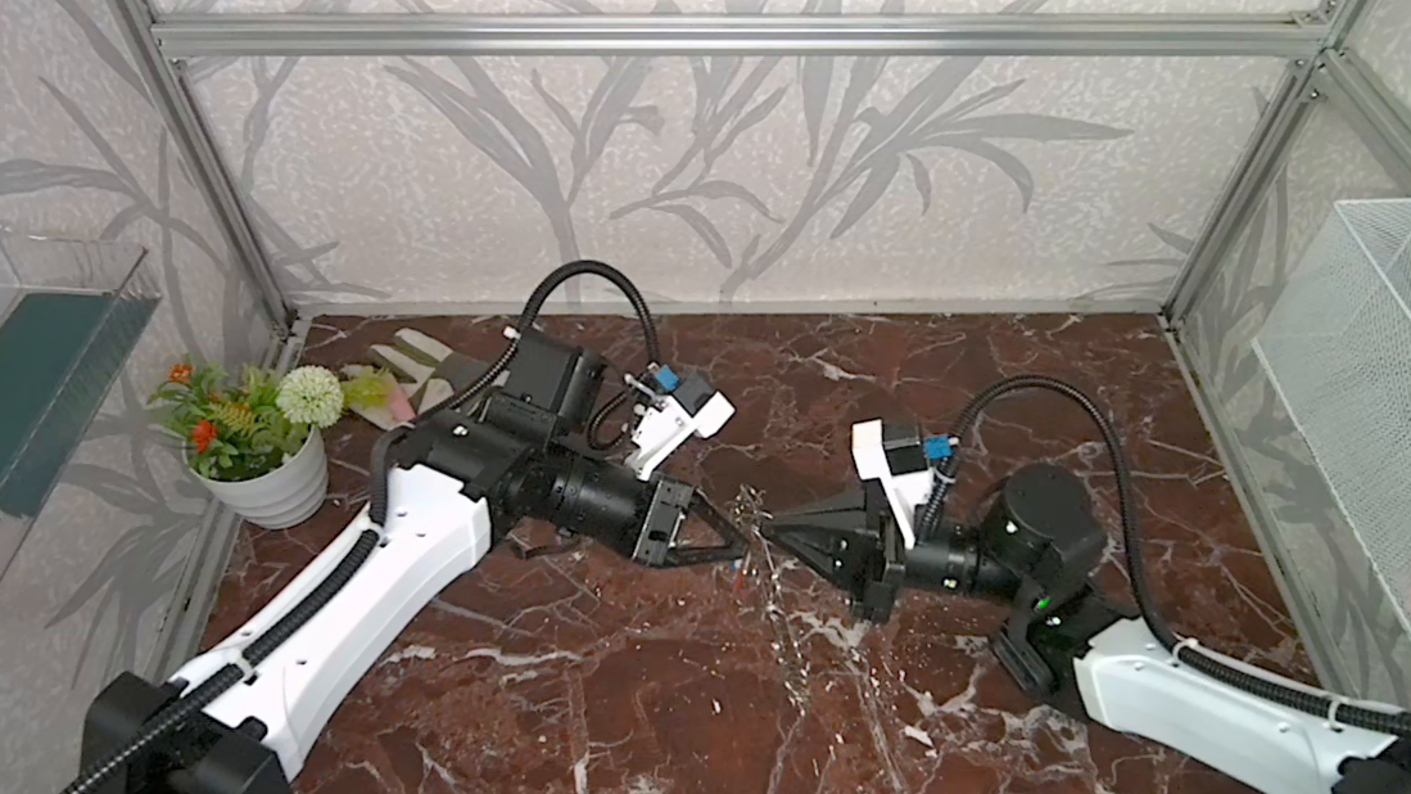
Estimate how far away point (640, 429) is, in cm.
70.2
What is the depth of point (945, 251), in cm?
122.7
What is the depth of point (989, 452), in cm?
109.7
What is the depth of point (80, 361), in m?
0.694
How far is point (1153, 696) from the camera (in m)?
0.575
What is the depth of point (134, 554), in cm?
97.1
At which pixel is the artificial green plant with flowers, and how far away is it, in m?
(240, 422), 0.884 m
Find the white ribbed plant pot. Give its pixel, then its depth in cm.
(281, 497), 97.4 cm
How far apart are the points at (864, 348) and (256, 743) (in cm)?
91.3
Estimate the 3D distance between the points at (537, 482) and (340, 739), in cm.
44.7
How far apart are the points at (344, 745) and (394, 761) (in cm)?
5.1
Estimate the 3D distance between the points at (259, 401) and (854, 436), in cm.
62.1
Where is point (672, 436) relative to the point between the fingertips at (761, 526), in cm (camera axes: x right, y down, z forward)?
-6.7, -6.8, -1.0
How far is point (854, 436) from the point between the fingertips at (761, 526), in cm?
10.8
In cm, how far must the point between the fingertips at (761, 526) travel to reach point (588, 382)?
17.2
